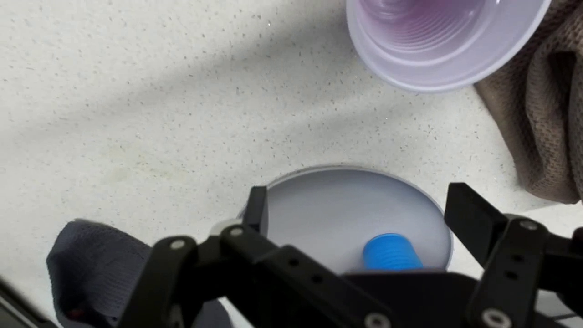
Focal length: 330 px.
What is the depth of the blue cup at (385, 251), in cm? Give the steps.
True size ≈ 5.9 cm
Endpoints: (362, 251), (415, 251)
Apparent size = 415 - 362 = 53 px
Depth = focal length × true size / apparent size = 330 × 5.9 / 53 = 36.7 cm
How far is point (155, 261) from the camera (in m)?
0.098
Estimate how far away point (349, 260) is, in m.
0.418
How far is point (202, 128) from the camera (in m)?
0.328
